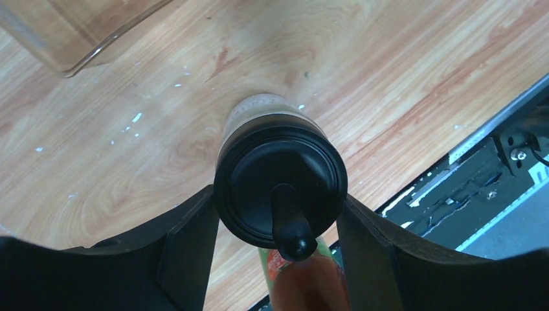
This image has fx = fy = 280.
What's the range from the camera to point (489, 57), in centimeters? About 25.7 cm
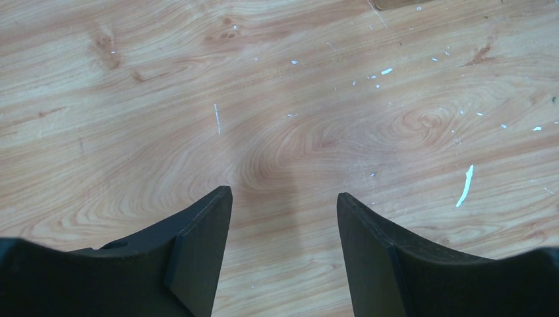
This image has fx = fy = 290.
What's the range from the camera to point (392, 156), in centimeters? About 21.5 cm
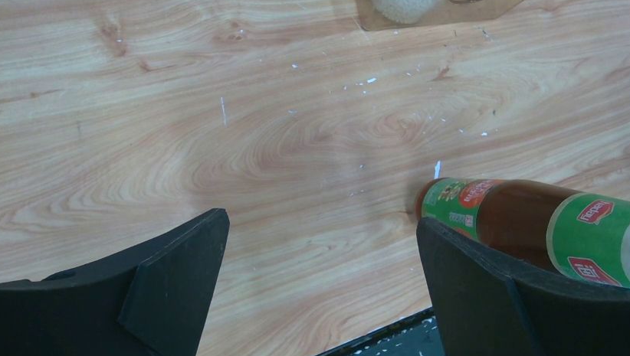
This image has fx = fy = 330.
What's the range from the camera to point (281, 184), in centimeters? About 27.2 cm
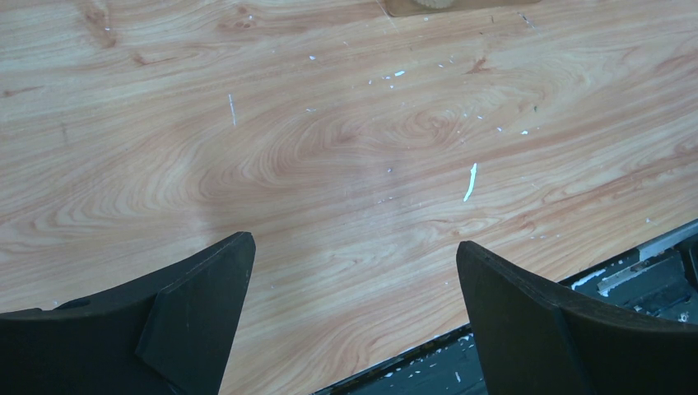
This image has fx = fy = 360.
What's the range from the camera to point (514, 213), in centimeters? About 30.7 cm
